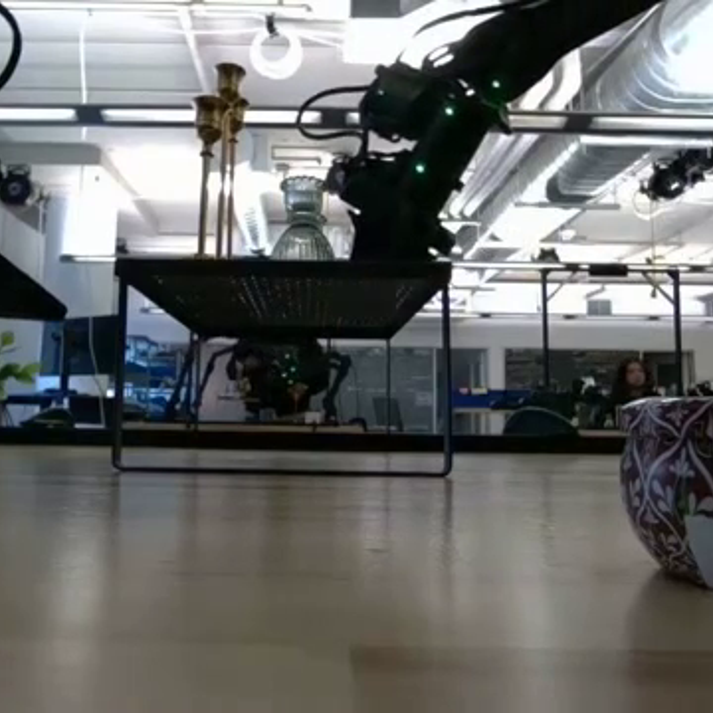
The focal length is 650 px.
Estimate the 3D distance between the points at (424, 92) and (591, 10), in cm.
15.7
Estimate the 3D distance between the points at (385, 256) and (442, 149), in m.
0.115
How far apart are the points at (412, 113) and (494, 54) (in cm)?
9.4
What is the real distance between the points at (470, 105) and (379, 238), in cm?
14.8
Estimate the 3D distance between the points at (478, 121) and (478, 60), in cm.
5.3
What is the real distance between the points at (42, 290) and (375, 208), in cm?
29.3
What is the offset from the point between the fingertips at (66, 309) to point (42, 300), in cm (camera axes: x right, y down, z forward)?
-1.1, -0.6, -1.3
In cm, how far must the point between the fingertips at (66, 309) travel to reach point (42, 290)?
2.1
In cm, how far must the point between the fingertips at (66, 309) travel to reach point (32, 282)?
2.9
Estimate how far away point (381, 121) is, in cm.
67.4
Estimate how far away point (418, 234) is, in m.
0.698
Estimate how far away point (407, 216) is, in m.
0.592
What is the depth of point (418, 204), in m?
0.631
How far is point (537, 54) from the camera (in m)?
0.578
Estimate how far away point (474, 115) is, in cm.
60.7
